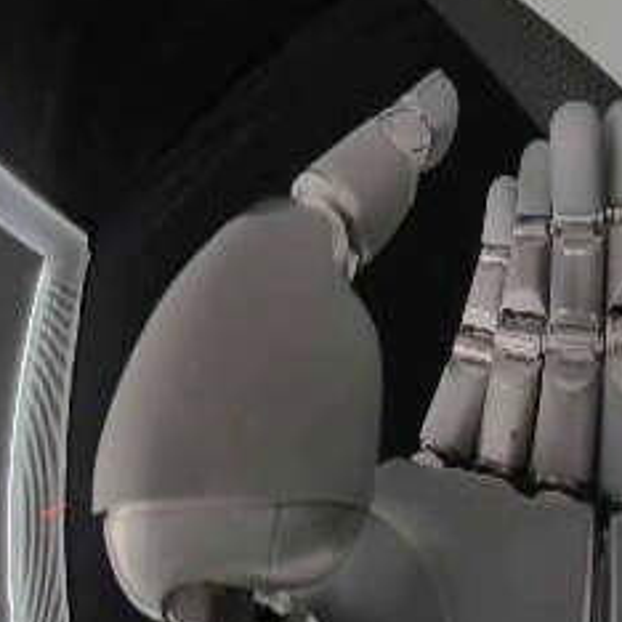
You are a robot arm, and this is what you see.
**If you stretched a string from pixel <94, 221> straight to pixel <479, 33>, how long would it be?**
2.140m

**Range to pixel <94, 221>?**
1.926m

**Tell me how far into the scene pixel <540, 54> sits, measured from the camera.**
0.258m

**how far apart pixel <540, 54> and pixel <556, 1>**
0.082m

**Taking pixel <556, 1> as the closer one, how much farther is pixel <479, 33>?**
0.200m

